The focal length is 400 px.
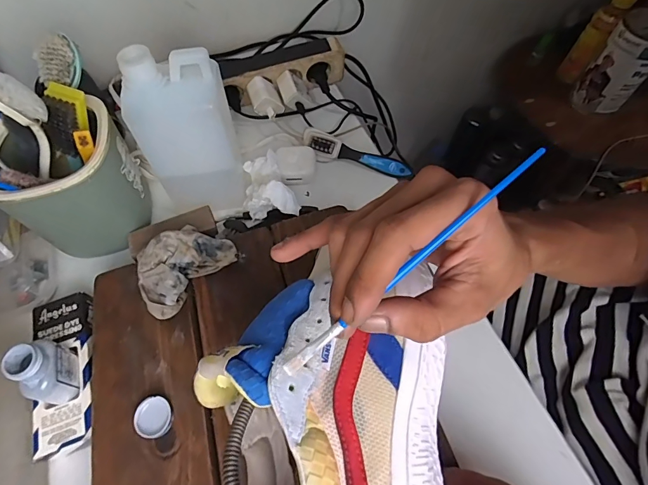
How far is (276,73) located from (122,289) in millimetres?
347

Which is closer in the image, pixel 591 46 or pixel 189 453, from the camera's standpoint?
pixel 189 453

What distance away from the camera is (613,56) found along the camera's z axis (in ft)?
2.267

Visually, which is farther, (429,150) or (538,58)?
(429,150)

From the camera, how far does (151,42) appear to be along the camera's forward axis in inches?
22.27

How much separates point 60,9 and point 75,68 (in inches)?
8.54

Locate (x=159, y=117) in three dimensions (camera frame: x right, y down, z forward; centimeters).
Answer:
(-15.6, -11.8, 35.1)

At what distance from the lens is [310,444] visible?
0.219 m

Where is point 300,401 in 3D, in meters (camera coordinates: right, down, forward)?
(-0.015, 0.086, 0.228)

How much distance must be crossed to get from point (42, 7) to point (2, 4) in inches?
1.77

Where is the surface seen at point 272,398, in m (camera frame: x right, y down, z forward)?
(-0.029, 0.082, 0.221)

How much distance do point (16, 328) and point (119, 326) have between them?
120 millimetres

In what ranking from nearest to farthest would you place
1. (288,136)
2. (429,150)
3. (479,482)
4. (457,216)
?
1. (457,216)
2. (479,482)
3. (288,136)
4. (429,150)

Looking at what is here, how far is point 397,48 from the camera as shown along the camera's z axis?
897 millimetres

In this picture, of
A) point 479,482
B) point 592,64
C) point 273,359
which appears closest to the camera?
point 273,359

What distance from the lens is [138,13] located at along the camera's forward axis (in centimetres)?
52.6

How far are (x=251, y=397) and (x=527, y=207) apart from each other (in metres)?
1.157

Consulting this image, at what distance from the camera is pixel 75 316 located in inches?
15.44

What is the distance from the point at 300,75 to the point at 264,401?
0.468 meters

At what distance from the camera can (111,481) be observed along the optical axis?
1.071 feet

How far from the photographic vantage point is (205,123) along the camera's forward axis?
37.3 centimetres

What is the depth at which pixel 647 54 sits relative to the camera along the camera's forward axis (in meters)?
0.666

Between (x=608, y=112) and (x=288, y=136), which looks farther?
(x=608, y=112)
